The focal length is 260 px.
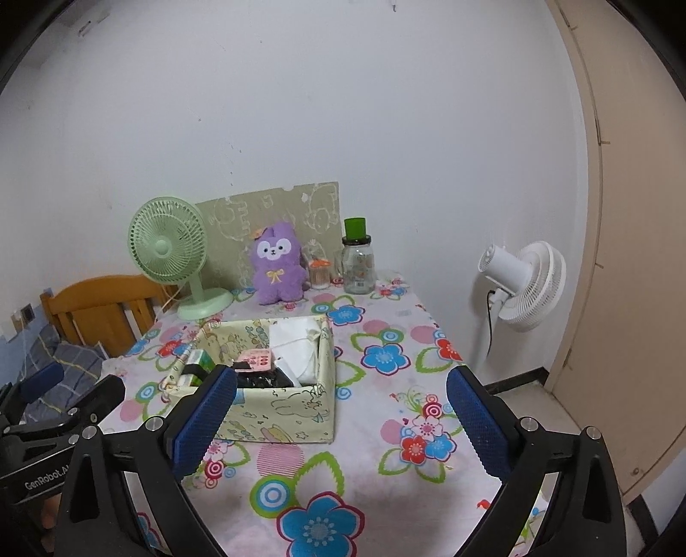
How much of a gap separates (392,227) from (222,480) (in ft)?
2.433

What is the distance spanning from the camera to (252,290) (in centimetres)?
77.2

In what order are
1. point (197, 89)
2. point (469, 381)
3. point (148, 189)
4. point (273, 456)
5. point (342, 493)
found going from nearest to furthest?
point (469, 381), point (342, 493), point (273, 456), point (197, 89), point (148, 189)

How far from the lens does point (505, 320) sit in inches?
27.19

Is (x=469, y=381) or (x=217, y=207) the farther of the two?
(x=217, y=207)

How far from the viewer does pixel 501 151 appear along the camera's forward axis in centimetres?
67.5

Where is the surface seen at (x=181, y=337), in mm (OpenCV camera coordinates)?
(-381, 105, 545)

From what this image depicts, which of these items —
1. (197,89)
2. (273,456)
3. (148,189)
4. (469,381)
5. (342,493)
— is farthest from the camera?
(148,189)

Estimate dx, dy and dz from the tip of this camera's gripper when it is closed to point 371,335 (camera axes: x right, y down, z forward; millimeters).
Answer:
(57, 45, 375)

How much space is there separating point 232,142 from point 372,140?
1.331ft

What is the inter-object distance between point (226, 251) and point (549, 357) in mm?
1594

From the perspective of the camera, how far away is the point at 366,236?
0.643 metres

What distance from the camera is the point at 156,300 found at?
784mm

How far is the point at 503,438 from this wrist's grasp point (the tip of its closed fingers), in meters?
0.084

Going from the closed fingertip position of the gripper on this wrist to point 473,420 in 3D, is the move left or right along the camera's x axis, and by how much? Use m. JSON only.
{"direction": "right", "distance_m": 0.049}

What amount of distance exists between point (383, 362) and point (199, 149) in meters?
0.758

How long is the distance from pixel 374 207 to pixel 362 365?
49.1cm

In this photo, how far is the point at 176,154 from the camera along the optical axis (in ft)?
2.005

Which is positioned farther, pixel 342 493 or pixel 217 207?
pixel 217 207

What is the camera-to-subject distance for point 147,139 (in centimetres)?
56.9

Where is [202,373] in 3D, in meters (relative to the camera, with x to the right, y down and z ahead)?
(-0.179, 0.104, 0.298)

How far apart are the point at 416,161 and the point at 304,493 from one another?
31.83 inches

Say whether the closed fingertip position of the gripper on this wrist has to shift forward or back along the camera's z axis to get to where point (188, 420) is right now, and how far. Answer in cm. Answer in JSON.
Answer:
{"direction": "back", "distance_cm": 6.0}

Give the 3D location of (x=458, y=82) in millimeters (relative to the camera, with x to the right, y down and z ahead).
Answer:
(373, -671, 574)

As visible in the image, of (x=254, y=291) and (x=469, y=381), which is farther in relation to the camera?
(x=254, y=291)

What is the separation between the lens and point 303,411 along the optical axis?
0.843 feet

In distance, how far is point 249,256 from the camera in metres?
0.769
